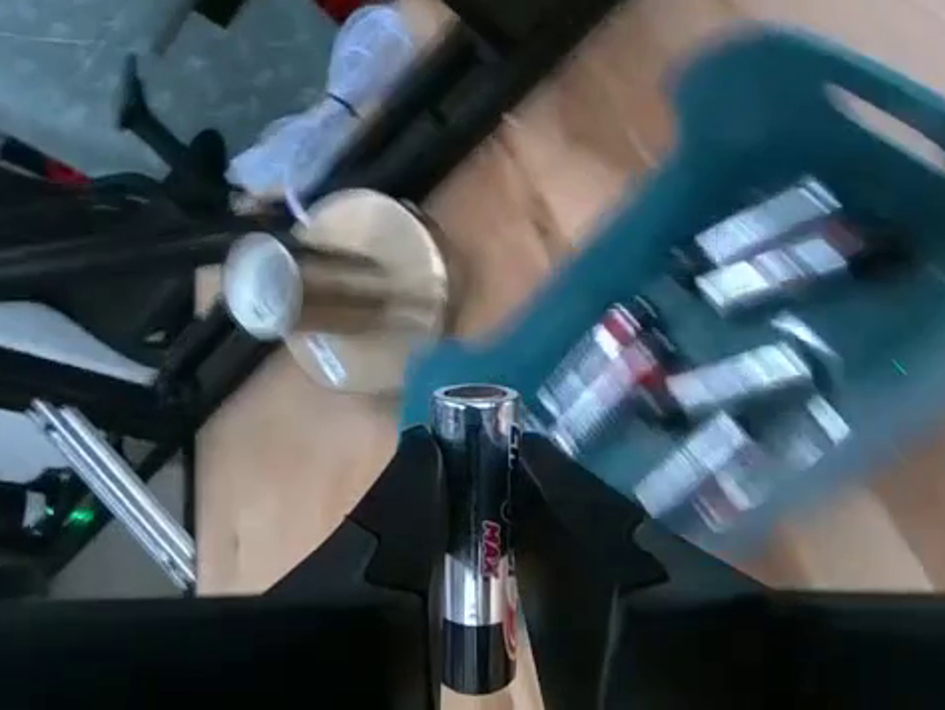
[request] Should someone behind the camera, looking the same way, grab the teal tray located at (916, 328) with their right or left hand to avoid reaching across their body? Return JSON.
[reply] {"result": "right"}
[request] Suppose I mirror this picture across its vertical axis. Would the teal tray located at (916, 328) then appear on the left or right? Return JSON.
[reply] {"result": "left"}
